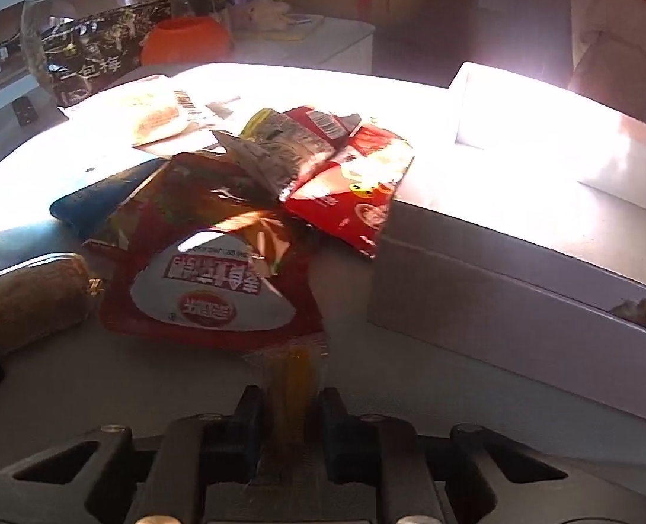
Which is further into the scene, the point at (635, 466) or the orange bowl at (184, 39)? the orange bowl at (184, 39)
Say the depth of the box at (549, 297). about 17 cm
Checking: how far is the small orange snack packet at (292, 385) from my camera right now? about 13 cm
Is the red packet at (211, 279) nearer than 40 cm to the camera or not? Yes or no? yes
